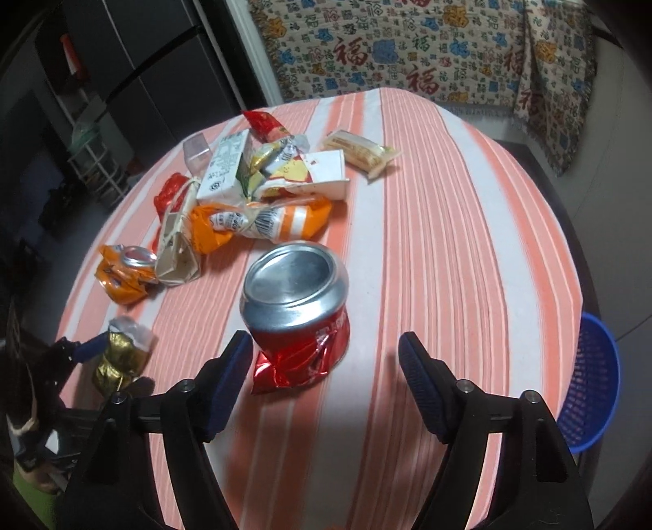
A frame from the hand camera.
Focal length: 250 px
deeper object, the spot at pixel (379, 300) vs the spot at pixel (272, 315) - the spot at pixel (379, 300)
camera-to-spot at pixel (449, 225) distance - 16.9 cm
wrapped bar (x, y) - (359, 153)
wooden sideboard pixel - no wooden sideboard in this image
